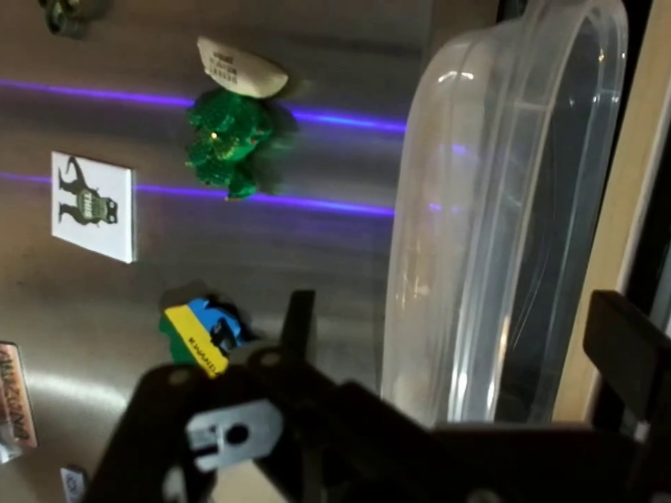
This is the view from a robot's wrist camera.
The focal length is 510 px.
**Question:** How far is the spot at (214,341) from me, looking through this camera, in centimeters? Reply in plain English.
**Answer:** Looking through the camera, the spot at (214,341) is about 25.5 centimetres away.

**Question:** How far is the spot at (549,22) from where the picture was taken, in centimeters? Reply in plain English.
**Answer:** The spot at (549,22) sits 13.6 centimetres from the camera.

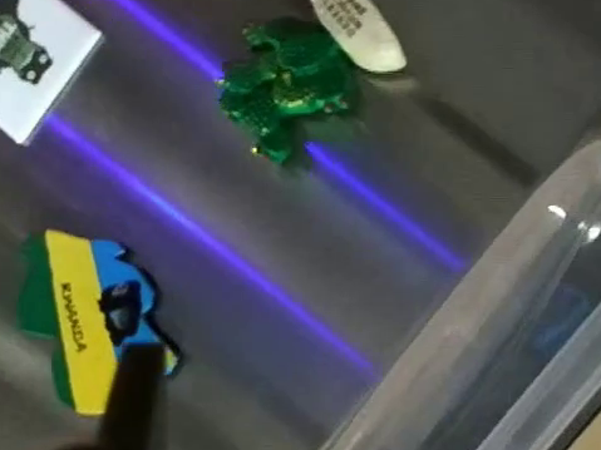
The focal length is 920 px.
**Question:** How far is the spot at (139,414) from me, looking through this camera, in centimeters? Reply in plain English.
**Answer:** Looking through the camera, the spot at (139,414) is about 12.8 centimetres away.

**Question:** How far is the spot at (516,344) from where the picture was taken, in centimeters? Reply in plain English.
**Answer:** The spot at (516,344) sits 29.1 centimetres from the camera.

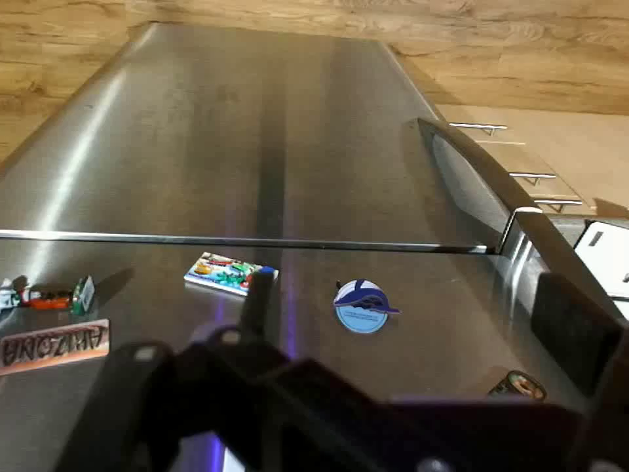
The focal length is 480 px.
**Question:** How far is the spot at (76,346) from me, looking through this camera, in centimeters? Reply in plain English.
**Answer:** Looking through the camera, the spot at (76,346) is about 39.9 centimetres away.

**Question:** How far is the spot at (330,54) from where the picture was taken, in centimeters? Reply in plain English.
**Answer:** The spot at (330,54) sits 114.9 centimetres from the camera.

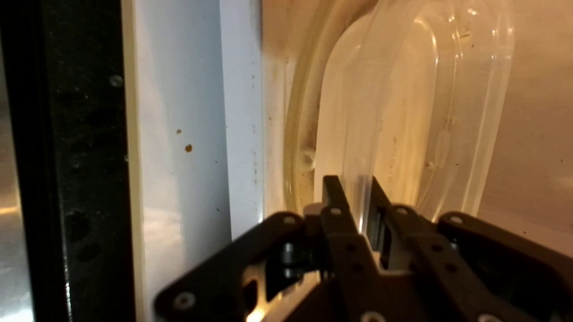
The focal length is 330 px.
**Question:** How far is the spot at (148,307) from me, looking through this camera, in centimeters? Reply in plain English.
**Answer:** Looking through the camera, the spot at (148,307) is about 23.4 centimetres away.

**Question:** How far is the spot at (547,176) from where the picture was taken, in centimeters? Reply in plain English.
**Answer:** The spot at (547,176) sits 38.5 centimetres from the camera.

